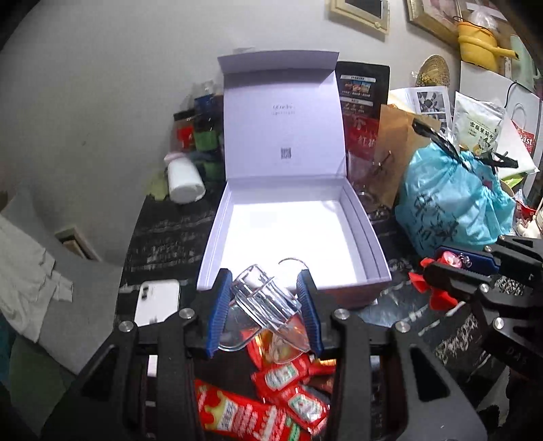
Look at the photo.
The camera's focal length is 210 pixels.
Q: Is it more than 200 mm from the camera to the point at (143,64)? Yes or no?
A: Yes
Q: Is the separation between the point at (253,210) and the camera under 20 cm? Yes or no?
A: No
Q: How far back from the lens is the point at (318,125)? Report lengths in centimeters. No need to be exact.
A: 35 cm
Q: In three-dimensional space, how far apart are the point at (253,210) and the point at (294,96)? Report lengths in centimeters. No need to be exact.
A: 24 cm
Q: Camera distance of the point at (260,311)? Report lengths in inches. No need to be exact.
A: 5 in
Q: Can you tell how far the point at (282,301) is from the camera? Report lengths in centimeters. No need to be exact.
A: 12 cm
